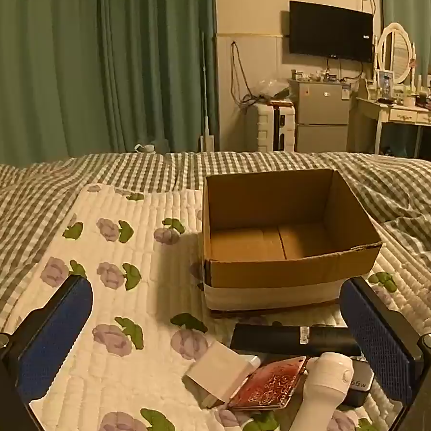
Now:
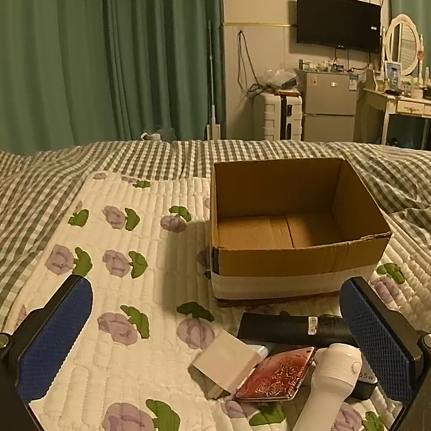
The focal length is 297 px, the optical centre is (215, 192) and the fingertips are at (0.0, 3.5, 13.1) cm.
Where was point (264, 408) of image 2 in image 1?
[257, 416]
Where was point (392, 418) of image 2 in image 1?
[387, 422]
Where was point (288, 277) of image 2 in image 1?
[279, 288]
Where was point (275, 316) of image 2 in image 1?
[267, 327]
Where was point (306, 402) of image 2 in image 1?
[299, 411]
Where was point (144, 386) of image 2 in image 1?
[139, 396]
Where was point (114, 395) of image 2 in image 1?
[109, 404]
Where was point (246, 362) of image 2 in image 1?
[239, 371]
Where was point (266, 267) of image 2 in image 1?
[258, 279]
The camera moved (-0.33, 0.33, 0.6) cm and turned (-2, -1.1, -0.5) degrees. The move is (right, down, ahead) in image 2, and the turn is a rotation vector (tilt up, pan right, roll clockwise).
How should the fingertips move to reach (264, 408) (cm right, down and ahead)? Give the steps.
Same point in image 1: (257, 416)
Lens distortion: too large to triangulate
Depth by eye ~ 22.3 cm
Right of the camera ~ 4.7 cm
Down from the camera ~ 20.3 cm
Offset = (right, down, depth) - fingertips = (4.7, 20.3, 22.3) - (0.0, 3.5, 13.1) = (4.7, 16.8, 9.2) cm
Between the fingers? no
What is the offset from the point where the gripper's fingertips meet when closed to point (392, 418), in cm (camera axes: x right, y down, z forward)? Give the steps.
Same point in image 1: (387, 422)
Lens distortion: too large to triangulate
Depth by eye ~ 18.8 cm
Right of the camera ~ 17.5 cm
Down from the camera ~ 22.2 cm
Offset = (right, down, depth) - fingertips = (17.5, 22.2, 18.8) - (0.0, 3.5, 13.1) = (17.5, 18.7, 5.7) cm
Between the fingers? no
